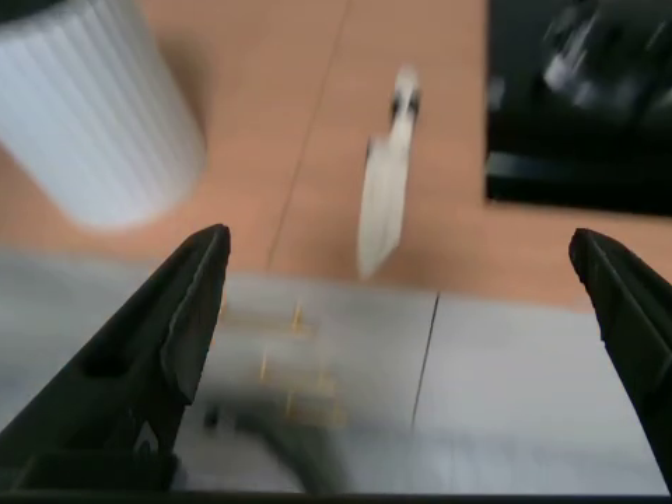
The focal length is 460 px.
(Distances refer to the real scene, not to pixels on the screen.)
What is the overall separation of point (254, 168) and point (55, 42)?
189 millimetres

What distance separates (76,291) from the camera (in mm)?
607

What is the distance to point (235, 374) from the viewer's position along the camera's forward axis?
787mm

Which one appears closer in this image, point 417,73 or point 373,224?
point 373,224

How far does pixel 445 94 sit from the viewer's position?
483mm

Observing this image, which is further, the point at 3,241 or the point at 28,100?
the point at 3,241

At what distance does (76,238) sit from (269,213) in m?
0.185

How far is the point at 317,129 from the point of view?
47.8cm

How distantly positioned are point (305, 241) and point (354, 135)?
0.434 feet

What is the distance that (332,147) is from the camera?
464 mm

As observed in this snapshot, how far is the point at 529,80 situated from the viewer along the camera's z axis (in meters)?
0.479

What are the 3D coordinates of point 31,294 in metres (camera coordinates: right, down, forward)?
(-0.396, 0.056, 0.621)

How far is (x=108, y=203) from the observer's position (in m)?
0.429

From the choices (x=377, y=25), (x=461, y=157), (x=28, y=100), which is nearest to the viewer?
(x=28, y=100)

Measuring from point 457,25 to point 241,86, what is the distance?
0.268m

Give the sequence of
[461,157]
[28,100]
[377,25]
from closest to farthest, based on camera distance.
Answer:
[28,100], [461,157], [377,25]

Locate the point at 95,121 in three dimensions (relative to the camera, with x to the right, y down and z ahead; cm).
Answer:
(-18.6, -10.2, 36.6)

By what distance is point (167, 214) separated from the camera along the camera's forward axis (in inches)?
17.80

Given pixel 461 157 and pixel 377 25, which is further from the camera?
pixel 377 25

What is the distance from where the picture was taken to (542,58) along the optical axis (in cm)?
49.3

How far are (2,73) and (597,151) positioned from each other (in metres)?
0.490

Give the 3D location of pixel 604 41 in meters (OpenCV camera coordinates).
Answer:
(0.304, -0.239, 0.489)

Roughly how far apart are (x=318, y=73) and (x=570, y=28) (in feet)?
0.984
